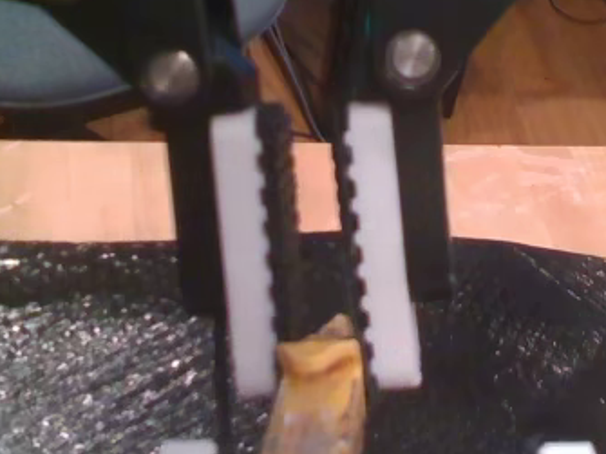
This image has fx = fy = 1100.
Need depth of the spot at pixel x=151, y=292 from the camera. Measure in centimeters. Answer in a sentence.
Its depth is about 49.8 cm.
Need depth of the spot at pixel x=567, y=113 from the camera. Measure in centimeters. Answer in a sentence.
Its depth is about 214.9 cm.
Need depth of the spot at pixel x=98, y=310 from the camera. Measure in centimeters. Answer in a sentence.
Its depth is about 48.8 cm.
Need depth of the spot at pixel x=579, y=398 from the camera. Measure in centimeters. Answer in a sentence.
Its depth is about 49.0 cm.
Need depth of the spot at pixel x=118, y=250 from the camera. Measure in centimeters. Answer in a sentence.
Its depth is about 51.4 cm.
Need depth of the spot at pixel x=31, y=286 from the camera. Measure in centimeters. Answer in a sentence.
Its depth is about 49.2 cm.
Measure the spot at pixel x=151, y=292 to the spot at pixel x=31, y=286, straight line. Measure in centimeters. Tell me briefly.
About 5.0 cm, straight-line.
